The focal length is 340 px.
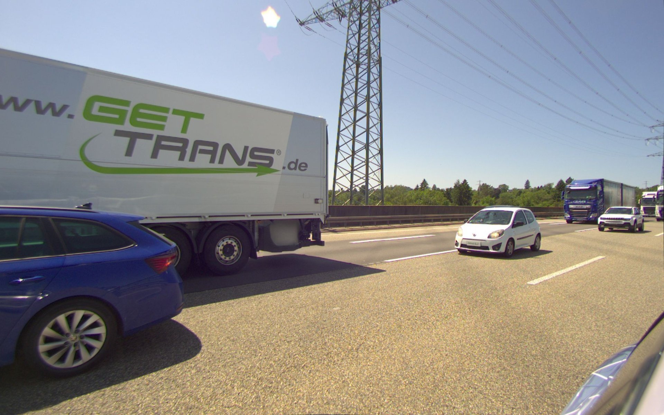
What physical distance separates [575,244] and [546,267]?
674 centimetres

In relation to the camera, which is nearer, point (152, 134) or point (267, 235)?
point (152, 134)

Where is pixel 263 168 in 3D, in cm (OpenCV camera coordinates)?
(-144, -76, 773)

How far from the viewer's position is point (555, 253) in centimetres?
1095

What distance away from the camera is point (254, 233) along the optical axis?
817 cm

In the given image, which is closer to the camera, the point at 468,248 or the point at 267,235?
the point at 267,235

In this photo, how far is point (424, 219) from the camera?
90.1ft

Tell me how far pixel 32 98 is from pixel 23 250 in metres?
3.46

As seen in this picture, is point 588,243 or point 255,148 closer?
point 255,148

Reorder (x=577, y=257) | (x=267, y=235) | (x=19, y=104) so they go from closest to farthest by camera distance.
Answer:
(x=19, y=104), (x=267, y=235), (x=577, y=257)

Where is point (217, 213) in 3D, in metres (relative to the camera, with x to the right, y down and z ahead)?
(-2.26, 0.20, 7.02)

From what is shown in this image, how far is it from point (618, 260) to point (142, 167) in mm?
12021

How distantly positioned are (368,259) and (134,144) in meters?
6.27

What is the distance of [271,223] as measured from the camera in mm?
8604

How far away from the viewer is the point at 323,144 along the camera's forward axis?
29.2 feet

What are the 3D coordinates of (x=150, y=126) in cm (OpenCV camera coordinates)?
(-320, -135, 622)

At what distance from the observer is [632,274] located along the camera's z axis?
762 centimetres

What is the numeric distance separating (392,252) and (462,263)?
2.46 m

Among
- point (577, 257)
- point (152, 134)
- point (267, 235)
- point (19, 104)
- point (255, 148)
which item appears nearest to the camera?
point (19, 104)

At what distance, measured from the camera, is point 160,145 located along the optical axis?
6336 millimetres

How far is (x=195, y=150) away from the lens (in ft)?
22.1

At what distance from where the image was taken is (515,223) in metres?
10.6

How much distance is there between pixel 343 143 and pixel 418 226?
33.7 meters
